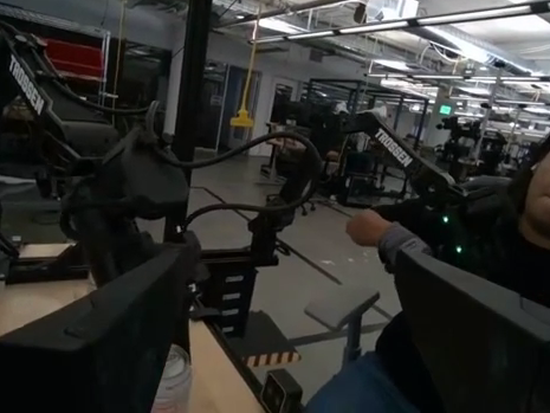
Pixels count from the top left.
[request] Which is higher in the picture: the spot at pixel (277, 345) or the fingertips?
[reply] the fingertips
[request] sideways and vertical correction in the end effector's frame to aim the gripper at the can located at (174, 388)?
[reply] left 0.093 metres, down 0.226 metres
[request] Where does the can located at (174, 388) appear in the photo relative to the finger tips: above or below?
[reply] below
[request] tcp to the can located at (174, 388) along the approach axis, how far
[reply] 0.176 metres
